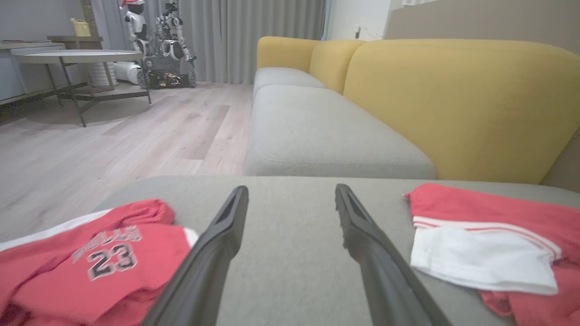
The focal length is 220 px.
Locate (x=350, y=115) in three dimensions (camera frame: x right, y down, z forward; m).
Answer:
(0.243, -0.233, 0.891)

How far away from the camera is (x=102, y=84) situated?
99.19 inches

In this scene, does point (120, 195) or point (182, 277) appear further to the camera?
point (120, 195)

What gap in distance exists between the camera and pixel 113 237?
0.217 m

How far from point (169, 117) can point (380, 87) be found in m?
1.609

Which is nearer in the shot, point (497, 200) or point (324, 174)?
point (497, 200)

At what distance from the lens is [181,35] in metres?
2.766

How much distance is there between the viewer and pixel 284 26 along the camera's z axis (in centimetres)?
320.5

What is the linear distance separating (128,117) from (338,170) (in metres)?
1.871

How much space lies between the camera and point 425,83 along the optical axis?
762mm

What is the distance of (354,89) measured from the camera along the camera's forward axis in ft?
4.442

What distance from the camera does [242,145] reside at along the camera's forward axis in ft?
4.730

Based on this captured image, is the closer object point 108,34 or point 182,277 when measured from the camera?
point 182,277

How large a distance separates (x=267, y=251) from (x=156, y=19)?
386.6cm

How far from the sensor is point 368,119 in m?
0.881

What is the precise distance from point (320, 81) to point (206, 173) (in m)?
1.300

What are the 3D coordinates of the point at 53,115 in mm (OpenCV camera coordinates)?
(-1858, -450, 1633)

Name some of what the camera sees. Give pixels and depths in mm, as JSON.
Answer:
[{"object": "round table", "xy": [73, 56], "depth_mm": 1330}]
